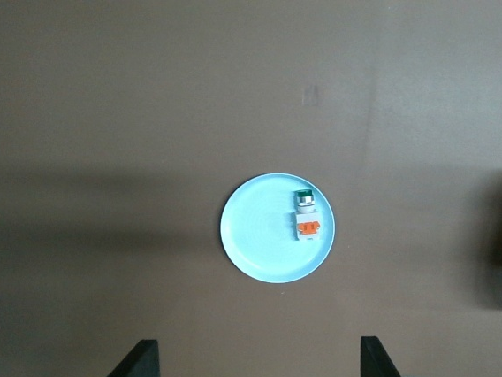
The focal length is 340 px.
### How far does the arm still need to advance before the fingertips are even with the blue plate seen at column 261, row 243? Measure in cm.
40.7 cm

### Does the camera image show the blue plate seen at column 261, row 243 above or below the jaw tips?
above

